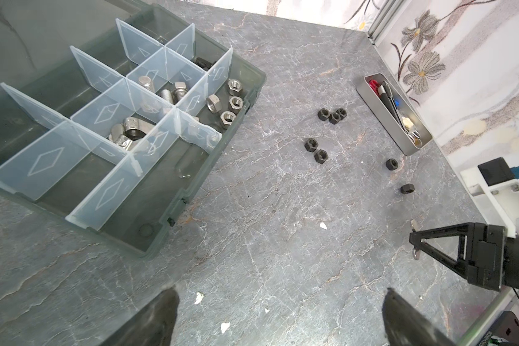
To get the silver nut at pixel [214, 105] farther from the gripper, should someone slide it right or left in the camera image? left
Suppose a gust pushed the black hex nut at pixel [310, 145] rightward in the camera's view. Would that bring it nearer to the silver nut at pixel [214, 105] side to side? no
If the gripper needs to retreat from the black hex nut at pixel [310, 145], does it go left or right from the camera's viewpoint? left
